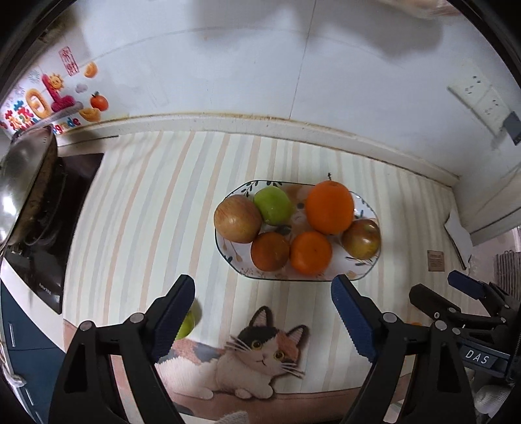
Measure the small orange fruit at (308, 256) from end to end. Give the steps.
True size ≈ 6.0 cm
Edge pixels: (300, 272), (320, 233)
Size in the image = √((320 - 300)² + (272 - 233)²) = 44 px
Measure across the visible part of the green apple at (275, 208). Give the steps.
True size ≈ 5.8 cm
Edge pixels: (264, 188), (284, 223)
Size in the image = √((284 - 264)² + (223 - 188)²) = 40 px
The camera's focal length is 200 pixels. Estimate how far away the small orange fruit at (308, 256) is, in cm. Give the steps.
Depth = focal length × true size / size in the image = 200 × 6.0 / 44 = 27.3 cm
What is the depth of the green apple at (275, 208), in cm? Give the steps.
Depth = focal length × true size / size in the image = 200 × 5.8 / 40 = 29.0 cm
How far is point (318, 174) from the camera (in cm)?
36.7
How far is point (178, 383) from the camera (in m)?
0.222
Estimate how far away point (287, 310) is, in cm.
28.1
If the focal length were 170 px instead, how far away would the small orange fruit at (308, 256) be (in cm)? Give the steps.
Depth = focal length × true size / size in the image = 170 × 6.0 / 44 = 23.2 cm
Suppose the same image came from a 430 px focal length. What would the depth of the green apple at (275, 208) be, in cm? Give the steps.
Depth = focal length × true size / size in the image = 430 × 5.8 / 40 = 62.4 cm
